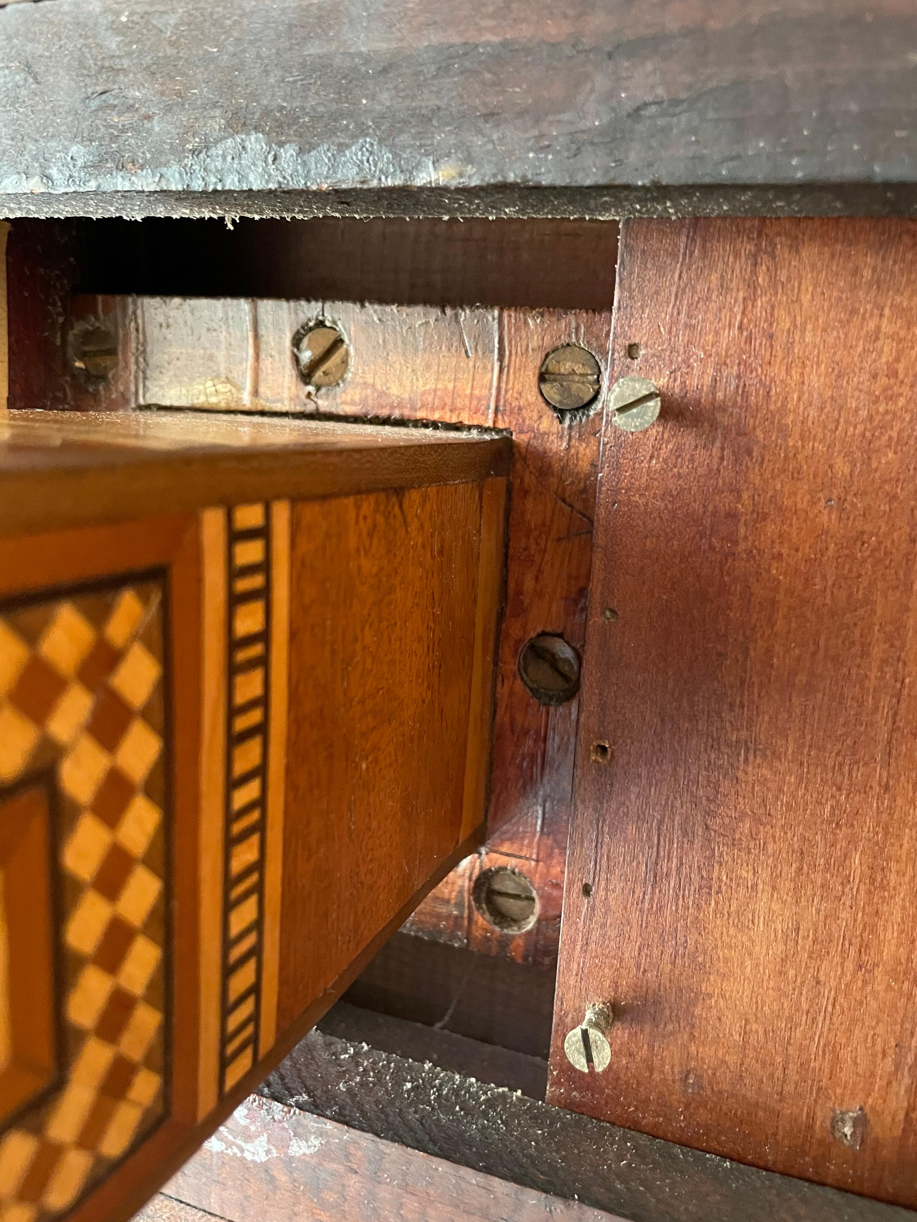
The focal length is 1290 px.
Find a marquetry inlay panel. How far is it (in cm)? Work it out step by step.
Position in the image: (246, 787)
Endpoints: (236, 1081), (251, 509)
Apparent span = sqrt((251 - 236)**2 + (1081 - 509)**2) = 572 px
Real span ~ 5.3 cm
Distance from the camera = focal length * real span / apparent span = 1290 * 5.3 / 572 = 12.0 cm
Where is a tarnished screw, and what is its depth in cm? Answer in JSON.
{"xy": [549, 669], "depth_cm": 17.5}
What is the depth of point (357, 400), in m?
0.181
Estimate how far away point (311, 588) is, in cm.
12.4
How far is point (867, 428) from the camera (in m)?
0.146
